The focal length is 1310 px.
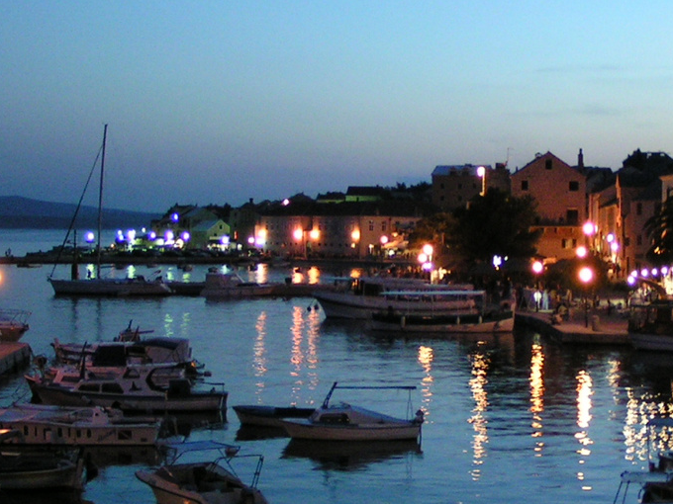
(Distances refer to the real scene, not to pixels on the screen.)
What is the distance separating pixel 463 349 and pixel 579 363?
10312 millimetres

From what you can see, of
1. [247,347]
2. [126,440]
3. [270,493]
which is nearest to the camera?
[270,493]

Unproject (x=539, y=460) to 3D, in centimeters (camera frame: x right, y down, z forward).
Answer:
(579, 593, 3722)

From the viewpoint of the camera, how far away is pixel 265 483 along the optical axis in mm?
34767

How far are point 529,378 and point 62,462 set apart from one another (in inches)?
1124

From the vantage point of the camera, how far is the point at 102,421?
39.7 metres

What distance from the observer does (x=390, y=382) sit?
57.1 m

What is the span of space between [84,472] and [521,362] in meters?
33.3

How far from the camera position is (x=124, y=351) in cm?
5544

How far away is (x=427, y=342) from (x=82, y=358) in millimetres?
28100

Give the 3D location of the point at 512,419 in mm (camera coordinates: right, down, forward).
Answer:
(6082, 5810, 45324)

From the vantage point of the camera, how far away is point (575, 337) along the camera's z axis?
7150 centimetres

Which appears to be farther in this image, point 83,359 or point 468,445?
point 83,359

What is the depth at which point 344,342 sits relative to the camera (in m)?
76.5

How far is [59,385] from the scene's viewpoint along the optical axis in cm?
4802

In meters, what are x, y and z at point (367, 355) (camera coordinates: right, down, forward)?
(1.66, 5.41, 69.09)

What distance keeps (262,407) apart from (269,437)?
8.33ft

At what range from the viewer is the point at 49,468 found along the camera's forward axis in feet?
108

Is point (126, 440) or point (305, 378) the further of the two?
point (305, 378)

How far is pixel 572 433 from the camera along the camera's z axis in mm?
42082

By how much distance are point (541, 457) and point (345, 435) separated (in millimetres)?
6077

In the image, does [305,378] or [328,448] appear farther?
[305,378]

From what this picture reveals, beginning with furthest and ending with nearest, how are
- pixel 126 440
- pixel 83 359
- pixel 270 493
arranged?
pixel 83 359
pixel 126 440
pixel 270 493
